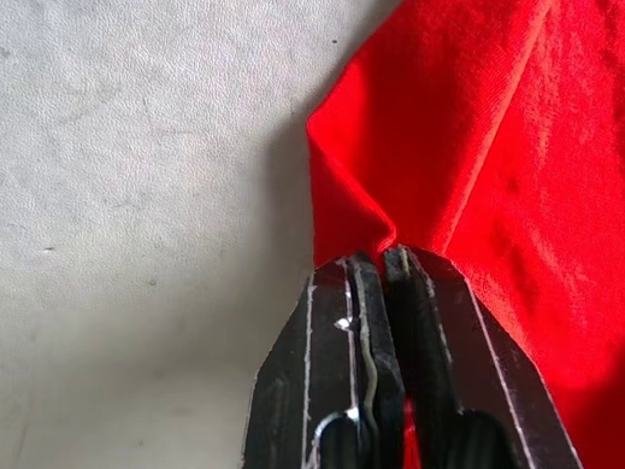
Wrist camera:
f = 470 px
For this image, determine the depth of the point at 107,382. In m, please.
0.120 metres
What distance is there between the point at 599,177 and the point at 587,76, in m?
0.025 metres
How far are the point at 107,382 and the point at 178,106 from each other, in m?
0.069 metres
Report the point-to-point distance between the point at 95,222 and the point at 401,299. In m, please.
0.070 metres
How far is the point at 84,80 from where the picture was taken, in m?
0.100 metres
